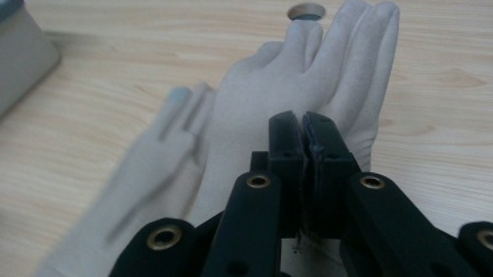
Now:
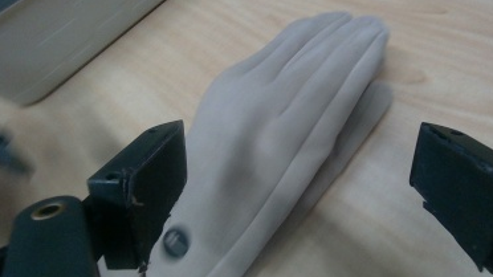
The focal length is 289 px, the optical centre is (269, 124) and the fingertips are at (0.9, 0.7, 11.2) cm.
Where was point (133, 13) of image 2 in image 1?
out of view
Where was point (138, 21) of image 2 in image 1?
[3, 115]
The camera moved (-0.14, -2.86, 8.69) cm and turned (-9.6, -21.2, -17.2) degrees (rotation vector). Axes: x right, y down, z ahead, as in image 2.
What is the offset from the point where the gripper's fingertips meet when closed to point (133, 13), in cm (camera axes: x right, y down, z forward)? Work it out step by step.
Match in image 1: out of view, so can't triangulate
Estimated depth ≈ 29.2 cm
Right of the camera ≈ -13.9 cm
Down from the camera ≈ -11.2 cm
Offset = (right, down, depth) − fingertips = (-13.9, -11.2, 29.2) − (0.9, 0.7, 11.2) = (-14.8, -11.9, 18.0) cm
Between the fingers? no
